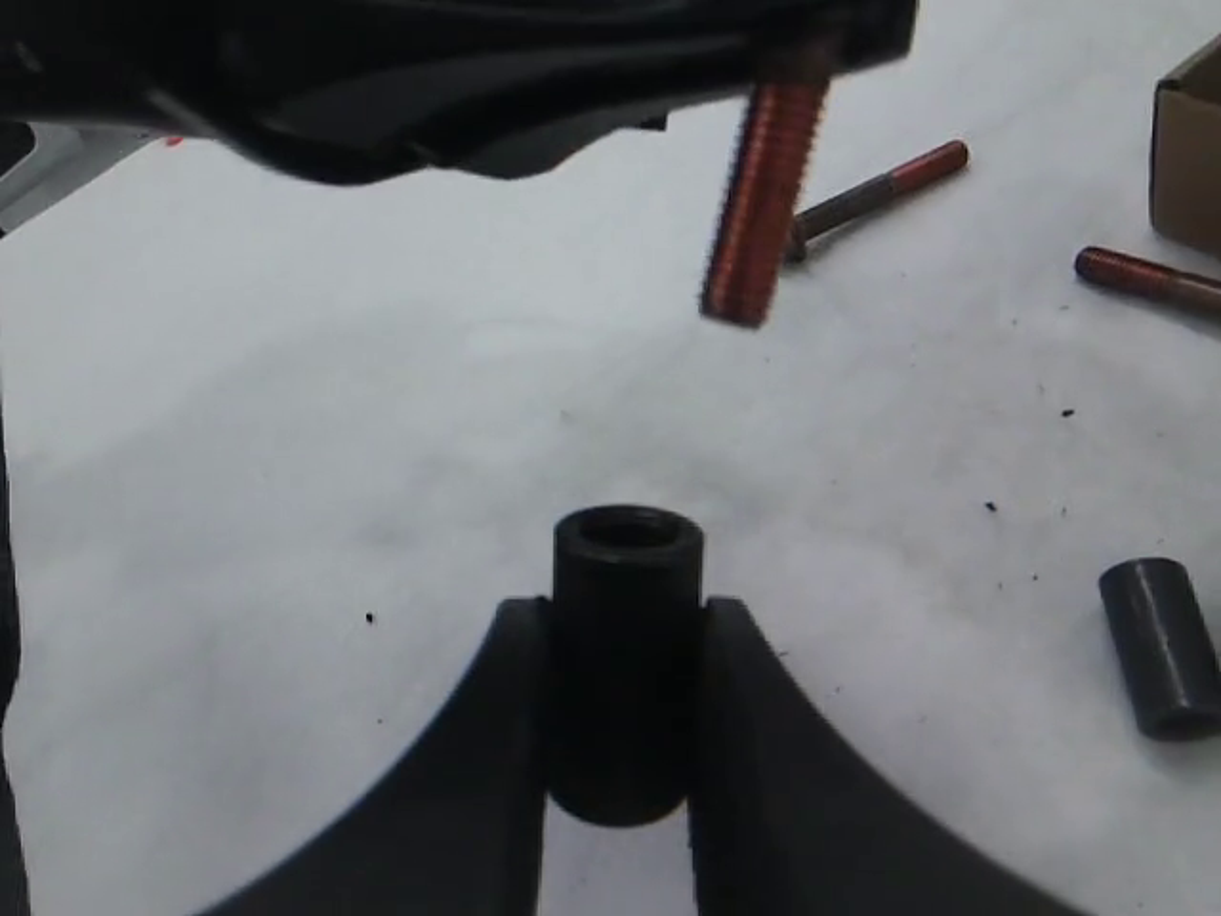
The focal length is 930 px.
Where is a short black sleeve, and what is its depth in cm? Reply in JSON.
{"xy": [628, 575], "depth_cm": 10.1}
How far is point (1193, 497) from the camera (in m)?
0.225
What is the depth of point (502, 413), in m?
0.328
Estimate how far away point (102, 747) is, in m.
0.291
